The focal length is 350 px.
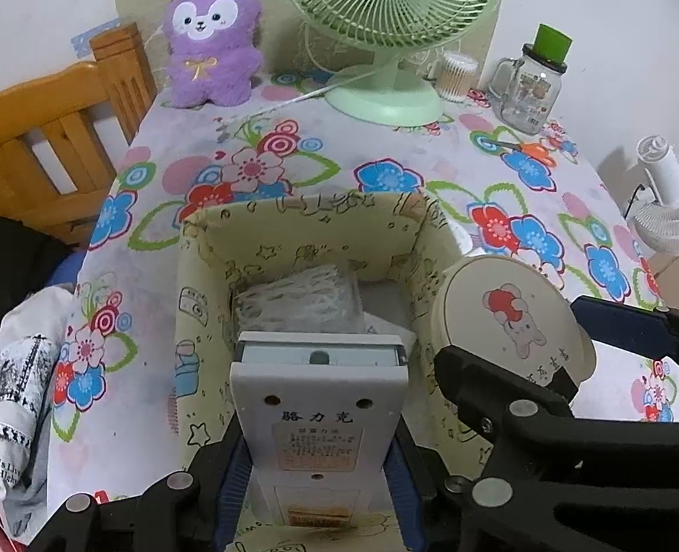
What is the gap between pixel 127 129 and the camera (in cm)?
48.4

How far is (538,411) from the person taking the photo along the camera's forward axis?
0.218 ft

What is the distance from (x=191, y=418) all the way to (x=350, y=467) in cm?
7.7

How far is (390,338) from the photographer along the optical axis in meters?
0.092

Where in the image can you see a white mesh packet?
[297, 297]

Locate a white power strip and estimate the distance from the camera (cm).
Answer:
(318, 417), 8.6 cm

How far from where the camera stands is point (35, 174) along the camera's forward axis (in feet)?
1.655

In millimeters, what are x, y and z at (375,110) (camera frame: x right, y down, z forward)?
(49, -221, 427)

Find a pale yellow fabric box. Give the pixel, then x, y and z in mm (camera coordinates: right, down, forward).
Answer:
[197,291], at (-73, 7, 172)

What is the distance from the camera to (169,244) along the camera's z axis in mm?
304

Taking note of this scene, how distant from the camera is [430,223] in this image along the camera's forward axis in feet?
0.707

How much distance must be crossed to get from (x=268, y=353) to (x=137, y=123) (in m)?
0.578

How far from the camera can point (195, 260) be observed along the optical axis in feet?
0.587

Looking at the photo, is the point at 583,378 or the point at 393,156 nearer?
the point at 583,378

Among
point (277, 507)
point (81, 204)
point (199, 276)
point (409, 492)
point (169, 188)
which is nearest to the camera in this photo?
point (409, 492)

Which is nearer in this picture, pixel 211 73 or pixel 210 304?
pixel 210 304

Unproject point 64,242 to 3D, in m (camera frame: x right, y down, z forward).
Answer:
(-0.666, -0.110, 0.663)

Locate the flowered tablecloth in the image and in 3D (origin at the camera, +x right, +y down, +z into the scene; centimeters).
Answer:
[528,177], at (25.4, -14.0, 41.0)

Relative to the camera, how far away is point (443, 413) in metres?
0.206

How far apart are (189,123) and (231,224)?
1.020 feet

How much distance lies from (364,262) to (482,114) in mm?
407
